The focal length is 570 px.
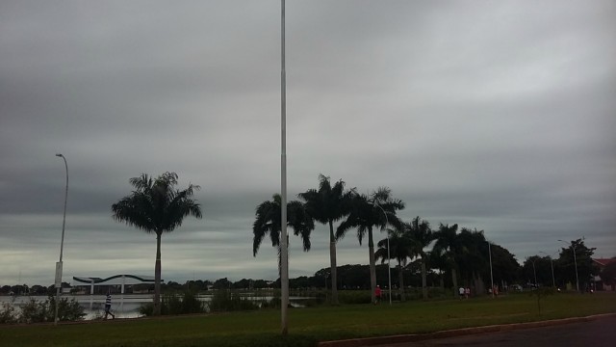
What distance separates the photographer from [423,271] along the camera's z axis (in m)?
67.0

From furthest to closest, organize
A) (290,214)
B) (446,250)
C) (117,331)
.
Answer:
(446,250)
(290,214)
(117,331)

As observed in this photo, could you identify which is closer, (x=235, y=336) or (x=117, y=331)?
(x=235, y=336)

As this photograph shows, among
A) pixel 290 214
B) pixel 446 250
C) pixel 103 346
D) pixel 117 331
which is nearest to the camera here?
pixel 103 346

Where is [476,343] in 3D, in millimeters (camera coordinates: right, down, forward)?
(5011, 5040, 16875)

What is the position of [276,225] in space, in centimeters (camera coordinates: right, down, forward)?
(-268, 441, 4872)

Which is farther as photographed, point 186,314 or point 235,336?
point 186,314

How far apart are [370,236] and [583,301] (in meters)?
18.3

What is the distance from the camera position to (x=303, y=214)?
160 ft

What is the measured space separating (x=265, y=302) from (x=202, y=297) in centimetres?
549

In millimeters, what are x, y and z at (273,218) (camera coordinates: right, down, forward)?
(-2928, 3836, 48750)

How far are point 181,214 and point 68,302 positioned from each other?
30.4ft

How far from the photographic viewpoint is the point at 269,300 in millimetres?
48188

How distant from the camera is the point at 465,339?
1820 cm

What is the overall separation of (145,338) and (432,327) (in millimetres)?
9779

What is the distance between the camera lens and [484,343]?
16.8 m

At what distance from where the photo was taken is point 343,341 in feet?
53.2

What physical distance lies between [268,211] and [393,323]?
88.8 feet

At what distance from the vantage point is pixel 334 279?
47969 millimetres

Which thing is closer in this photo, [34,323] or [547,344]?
[547,344]

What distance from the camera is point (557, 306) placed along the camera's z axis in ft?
117

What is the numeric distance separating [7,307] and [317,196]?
2585 centimetres

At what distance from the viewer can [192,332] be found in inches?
842
